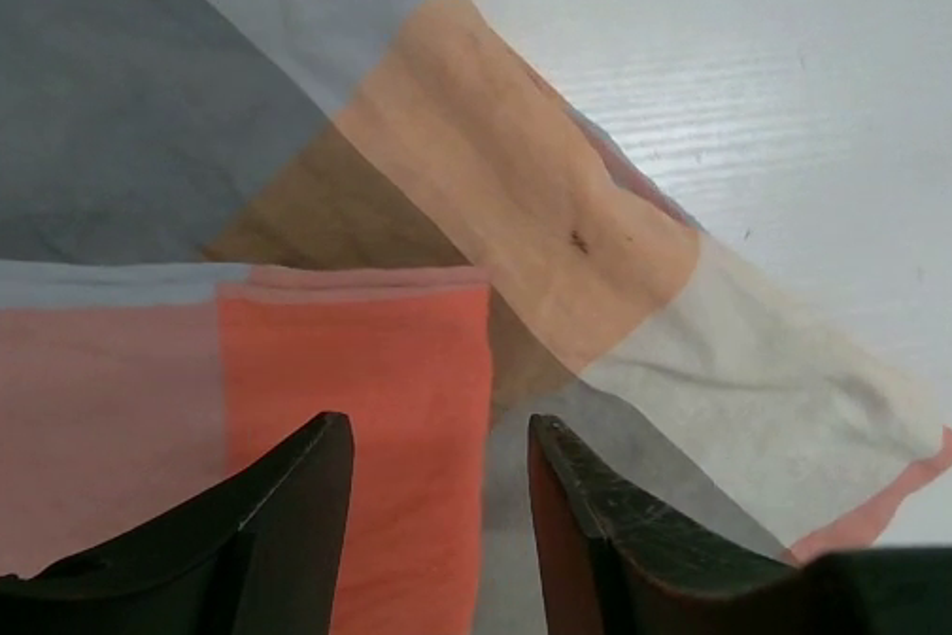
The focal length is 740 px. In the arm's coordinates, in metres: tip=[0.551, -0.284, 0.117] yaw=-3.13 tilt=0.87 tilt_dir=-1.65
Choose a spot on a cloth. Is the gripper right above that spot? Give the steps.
Cloth: at (112, 72)
Going straight down, the gripper lands at: (421, 399)
Error right in the image ≈ -0.087 m
Error up in the image ≈ 0.094 m
Image right, in the arm's axes = (cos(yaw), sin(yaw)) = (cos(-3.13), sin(-3.13)) = (-1.000, -0.012)
Image up, in the arm's axes = (-sin(yaw), cos(yaw)) = (0.012, -1.000)
Move = error right × image right + error up × image up = -0.087 × (-1.000, -0.012) + 0.094 × (0.012, -1.000) = (0.088, -0.093) m
Target = tip + move = (0.551, -0.284) + (0.088, -0.093) = (0.639, -0.377) m
Distance to move = √(0.088² + (-0.093)²) = 0.128 m
Lined up (within 0.02 m)? 0.128 ≥ 0.02, so no
